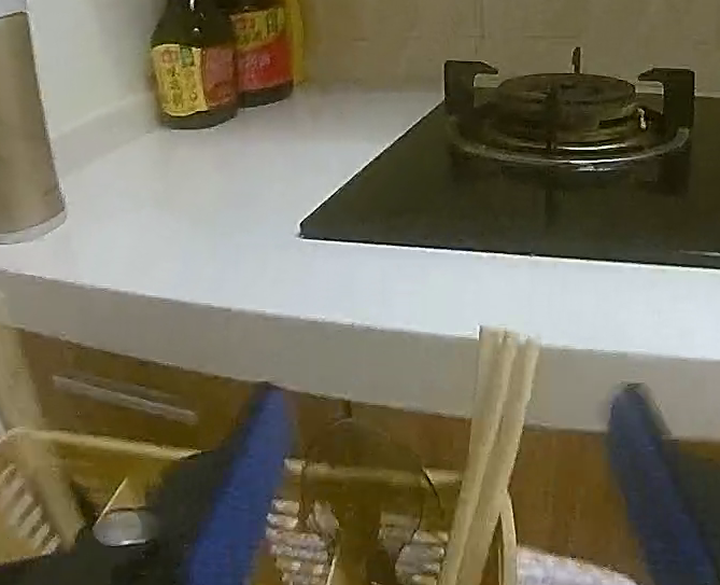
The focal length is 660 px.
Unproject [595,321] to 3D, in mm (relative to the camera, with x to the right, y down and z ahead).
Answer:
(111, 15, 301)

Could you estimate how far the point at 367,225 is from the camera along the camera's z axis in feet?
1.37

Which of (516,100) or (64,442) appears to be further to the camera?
(516,100)

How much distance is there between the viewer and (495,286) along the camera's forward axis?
1.127 ft

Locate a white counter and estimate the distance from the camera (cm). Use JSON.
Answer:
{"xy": [198, 240], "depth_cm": 43.9}

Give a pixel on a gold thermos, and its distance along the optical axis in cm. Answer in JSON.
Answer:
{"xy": [4, 111], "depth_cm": 43.4}

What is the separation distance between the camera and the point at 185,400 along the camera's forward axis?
16.53 inches

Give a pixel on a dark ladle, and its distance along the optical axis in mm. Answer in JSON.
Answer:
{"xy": [376, 542], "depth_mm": 192}

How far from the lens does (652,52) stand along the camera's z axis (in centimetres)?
71.7

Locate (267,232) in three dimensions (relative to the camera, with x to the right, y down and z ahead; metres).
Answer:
(-0.062, -0.039, 0.438)

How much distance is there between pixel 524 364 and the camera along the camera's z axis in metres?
0.16

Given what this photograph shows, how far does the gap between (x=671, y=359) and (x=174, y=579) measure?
0.25m

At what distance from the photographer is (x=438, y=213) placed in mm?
425

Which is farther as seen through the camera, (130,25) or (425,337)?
(130,25)

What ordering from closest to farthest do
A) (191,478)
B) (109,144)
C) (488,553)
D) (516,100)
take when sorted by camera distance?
1. (191,478)
2. (488,553)
3. (516,100)
4. (109,144)

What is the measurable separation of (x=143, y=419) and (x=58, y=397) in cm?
9.7

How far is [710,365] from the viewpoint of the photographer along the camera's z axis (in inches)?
10.40

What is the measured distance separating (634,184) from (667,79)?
138mm

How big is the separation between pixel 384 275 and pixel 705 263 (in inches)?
7.11

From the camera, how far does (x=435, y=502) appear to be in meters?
0.18
